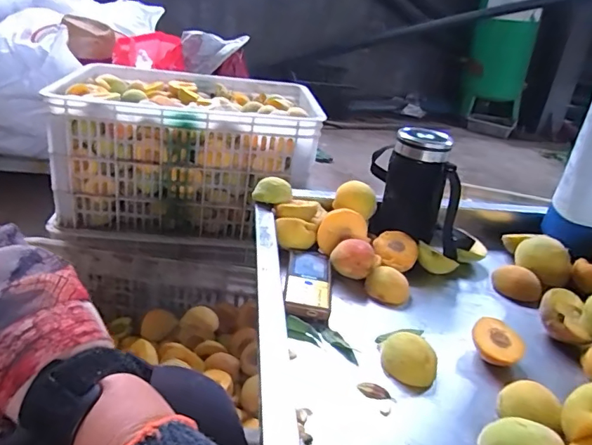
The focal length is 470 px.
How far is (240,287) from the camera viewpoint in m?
0.86

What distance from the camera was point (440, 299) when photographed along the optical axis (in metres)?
0.65

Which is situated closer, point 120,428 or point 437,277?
point 120,428

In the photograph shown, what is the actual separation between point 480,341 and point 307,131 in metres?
0.47

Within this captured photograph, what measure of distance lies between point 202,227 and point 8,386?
0.70 metres

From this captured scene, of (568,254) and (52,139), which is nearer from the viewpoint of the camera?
(568,254)

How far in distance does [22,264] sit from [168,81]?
854mm

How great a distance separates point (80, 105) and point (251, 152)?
0.31m

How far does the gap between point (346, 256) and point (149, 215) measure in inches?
17.58

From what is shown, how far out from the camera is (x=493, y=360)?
51.8cm

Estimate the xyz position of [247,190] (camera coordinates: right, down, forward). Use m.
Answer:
(-0.095, -0.063, 0.886)

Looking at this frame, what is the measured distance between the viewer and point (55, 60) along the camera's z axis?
3.971 ft

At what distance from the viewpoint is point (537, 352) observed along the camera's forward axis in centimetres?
56.1

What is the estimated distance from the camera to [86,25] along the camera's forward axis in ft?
4.52

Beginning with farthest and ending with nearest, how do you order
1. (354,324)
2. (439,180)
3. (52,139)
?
1. (52,139)
2. (439,180)
3. (354,324)

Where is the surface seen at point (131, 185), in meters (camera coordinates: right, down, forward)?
(-0.311, -0.069, 0.856)

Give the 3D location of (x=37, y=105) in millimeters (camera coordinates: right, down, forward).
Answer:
(-766, -347, 1310)

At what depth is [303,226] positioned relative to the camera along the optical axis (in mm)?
655

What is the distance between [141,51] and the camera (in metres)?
1.37

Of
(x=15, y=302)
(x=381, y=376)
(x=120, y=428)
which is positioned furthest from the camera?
(x=381, y=376)

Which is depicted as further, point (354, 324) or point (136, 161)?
point (136, 161)

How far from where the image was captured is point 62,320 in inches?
9.51

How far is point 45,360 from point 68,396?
2.5 cm
